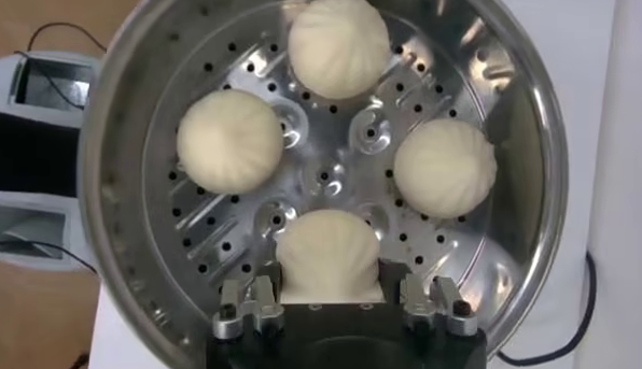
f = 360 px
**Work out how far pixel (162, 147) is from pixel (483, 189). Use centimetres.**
23.7

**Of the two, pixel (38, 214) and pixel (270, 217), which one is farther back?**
pixel (38, 214)

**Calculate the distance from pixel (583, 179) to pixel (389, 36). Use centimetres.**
34.5

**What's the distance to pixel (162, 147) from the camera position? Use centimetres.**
27.1

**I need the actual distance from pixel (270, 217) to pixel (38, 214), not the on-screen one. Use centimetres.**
91.8

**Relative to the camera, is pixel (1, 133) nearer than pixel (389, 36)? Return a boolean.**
False

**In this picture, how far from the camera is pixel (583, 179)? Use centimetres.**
44.9

